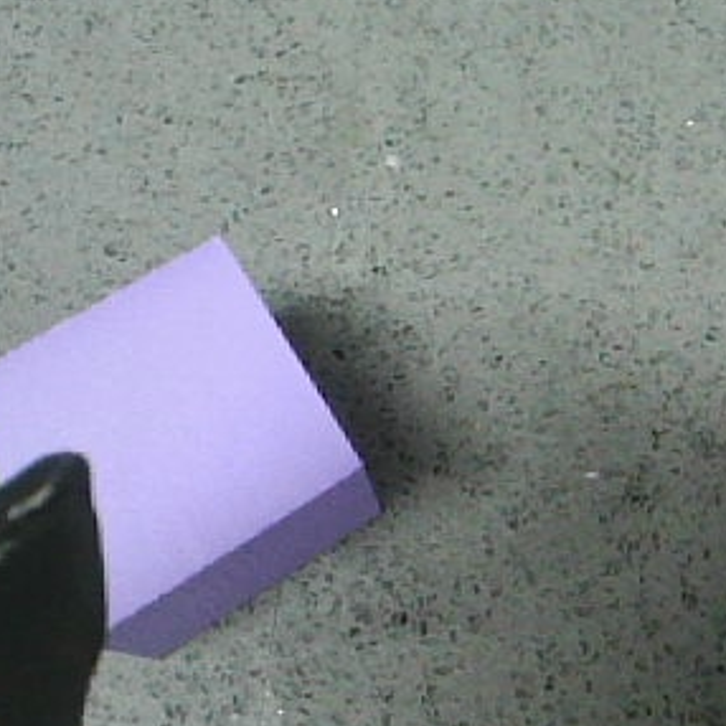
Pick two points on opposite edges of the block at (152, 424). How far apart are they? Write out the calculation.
True size ~ 7.5 cm
Endpoints: (83, 311), (255, 593)
Apparent size = sqrt((255 - 83)**2 + (593 - 311)**2) = 330 px
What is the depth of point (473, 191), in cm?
33.9
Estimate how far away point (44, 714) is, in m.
0.104
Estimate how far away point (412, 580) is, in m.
0.299
